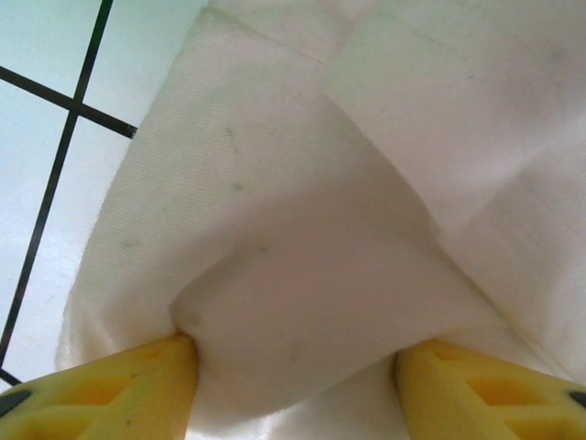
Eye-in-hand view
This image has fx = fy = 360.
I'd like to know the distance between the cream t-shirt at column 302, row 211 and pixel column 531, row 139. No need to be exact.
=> 56 millimeters
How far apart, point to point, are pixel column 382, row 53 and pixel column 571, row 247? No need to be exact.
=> 63 millimeters
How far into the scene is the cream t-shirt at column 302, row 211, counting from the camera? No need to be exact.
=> 96 millimeters
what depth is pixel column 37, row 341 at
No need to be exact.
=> 125 millimeters
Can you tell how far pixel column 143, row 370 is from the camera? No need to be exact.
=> 72 millimeters
